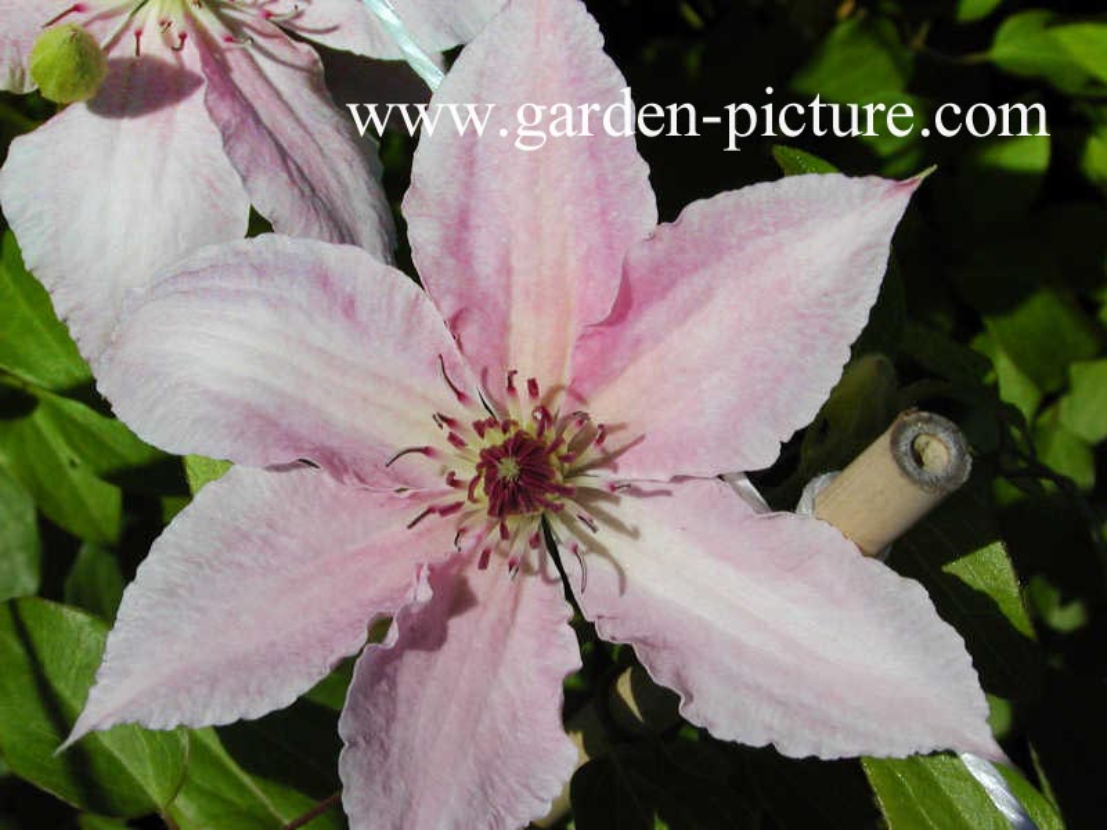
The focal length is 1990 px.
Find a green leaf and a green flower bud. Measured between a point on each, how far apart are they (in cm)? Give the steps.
Green leaf: at (974, 589), depth: about 29.9 cm
Green flower bud: at (68, 64), depth: about 28.4 cm
Gap in the image plane: about 15.3 cm
Depth gap = 29.9 - 28.4 = 1.5 cm
Total distance = sqrt(gap in the image plane^2 + depth gap^2) = sqrt(15.3^2 + 1.5^2) = 15.4 cm
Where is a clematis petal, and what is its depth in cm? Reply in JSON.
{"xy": [779, 628], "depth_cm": 25.8}
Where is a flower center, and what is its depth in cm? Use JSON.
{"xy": [520, 476], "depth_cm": 28.1}
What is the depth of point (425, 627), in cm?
26.7
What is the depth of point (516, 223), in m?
0.274
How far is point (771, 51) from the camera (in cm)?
40.5
